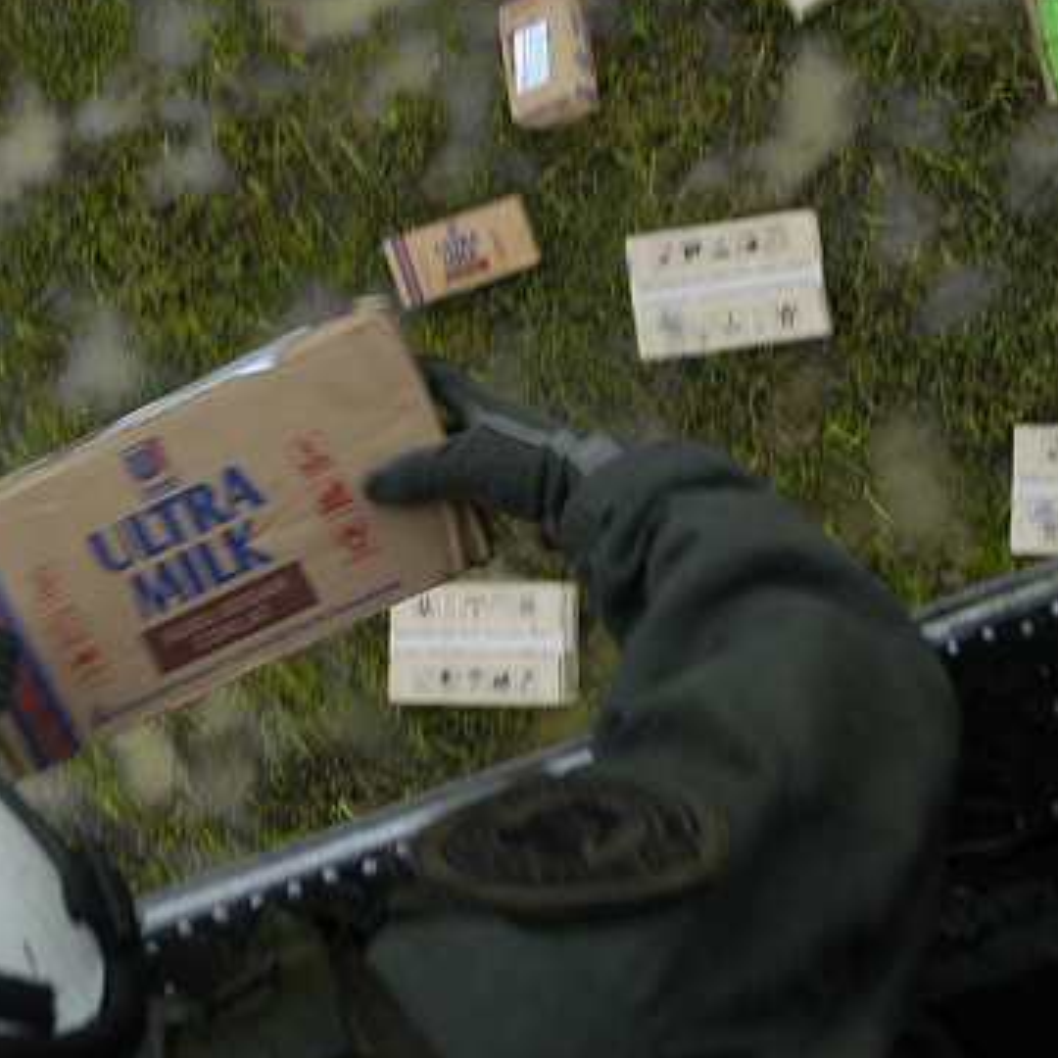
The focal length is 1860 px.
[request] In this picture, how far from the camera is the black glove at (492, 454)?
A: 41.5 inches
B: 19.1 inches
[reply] A
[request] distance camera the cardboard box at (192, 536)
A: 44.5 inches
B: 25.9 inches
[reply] A
